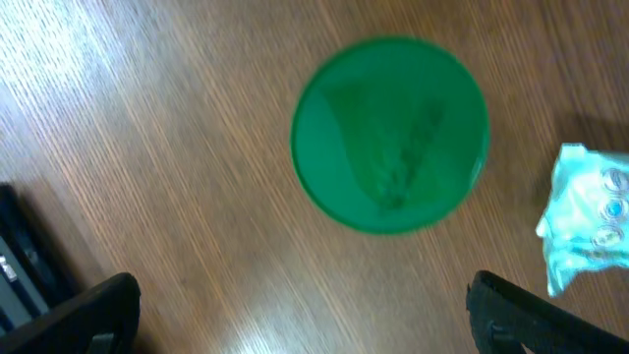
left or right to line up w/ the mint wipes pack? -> Right.
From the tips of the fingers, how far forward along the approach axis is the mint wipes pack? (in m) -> 0.072 m.
